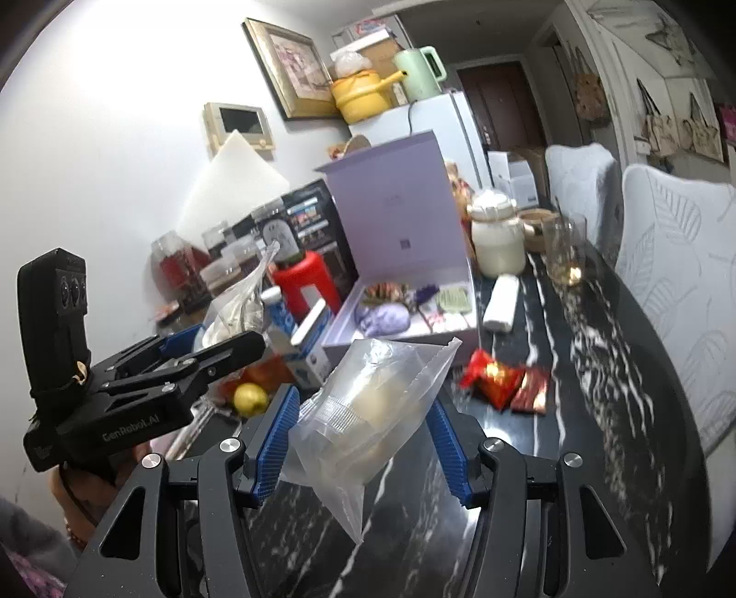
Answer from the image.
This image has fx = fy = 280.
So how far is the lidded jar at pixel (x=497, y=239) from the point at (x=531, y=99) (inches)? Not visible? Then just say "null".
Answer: 150.0 inches
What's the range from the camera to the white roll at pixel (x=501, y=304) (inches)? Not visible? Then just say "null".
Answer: 15.5 inches
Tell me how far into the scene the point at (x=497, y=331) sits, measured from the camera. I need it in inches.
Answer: 14.9 inches
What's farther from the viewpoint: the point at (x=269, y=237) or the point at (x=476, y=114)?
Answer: the point at (x=476, y=114)
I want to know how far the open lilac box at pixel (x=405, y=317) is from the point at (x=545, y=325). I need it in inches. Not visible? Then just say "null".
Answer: 8.8 inches
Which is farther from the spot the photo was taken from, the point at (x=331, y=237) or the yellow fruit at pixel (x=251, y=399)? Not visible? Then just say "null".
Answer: the point at (x=331, y=237)
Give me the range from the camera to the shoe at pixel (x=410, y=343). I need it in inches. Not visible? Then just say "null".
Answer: null
